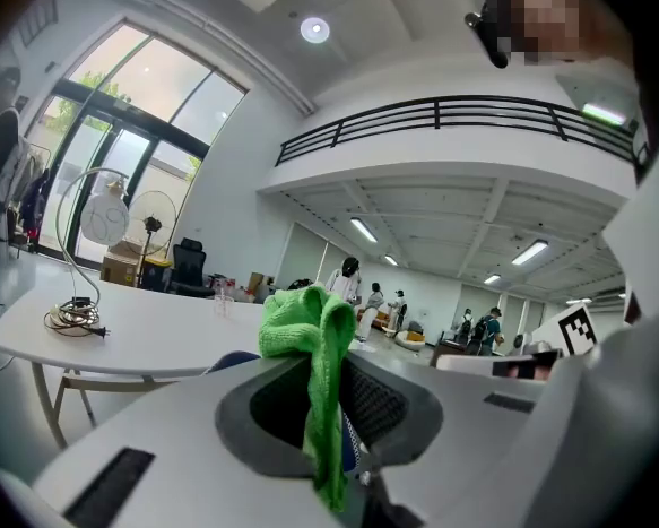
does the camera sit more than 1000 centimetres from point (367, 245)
no
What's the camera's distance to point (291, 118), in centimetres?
327.9 centimetres
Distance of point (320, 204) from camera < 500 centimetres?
yes
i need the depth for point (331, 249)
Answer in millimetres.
5482 millimetres
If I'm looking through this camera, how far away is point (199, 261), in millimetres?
2094 millimetres
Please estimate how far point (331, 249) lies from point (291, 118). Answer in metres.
3.820 metres
